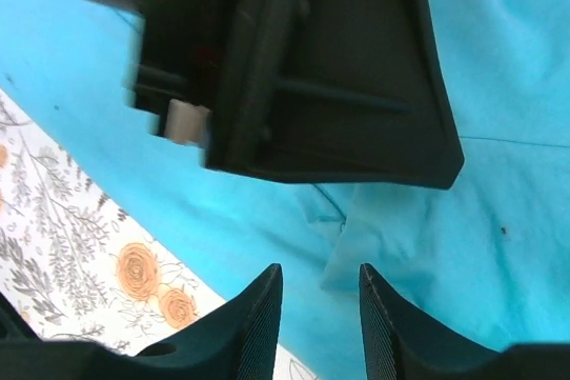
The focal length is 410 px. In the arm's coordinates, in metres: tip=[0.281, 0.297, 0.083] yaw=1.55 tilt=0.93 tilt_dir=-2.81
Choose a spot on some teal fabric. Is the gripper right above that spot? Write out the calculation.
Teal fabric: at (538, 247)
Going straight down, the gripper lands at: (365, 258)
Error right in the picture ≈ 0.074 m
Error up in the picture ≈ 0.008 m
Picture right, in the arm's axes = (cos(yaw), sin(yaw)) = (cos(1.55), sin(1.55)) = (0.021, 1.000)
Picture up, in the arm's axes = (-sin(yaw), cos(yaw)) = (-1.000, 0.021)
Move = error right · picture right + error up · picture up = 0.074 · (0.021, 1.000) + 0.008 · (-1.000, 0.021) = (-0.006, 0.074) m
New position = tip + move = (0.281, 0.297) + (-0.006, 0.074) = (0.275, 0.371) m
Distance to move = √((-0.006)² + 0.074²) = 0.074 m
Lined up (within 0.02 m)? 0.074 ≥ 0.02, so no
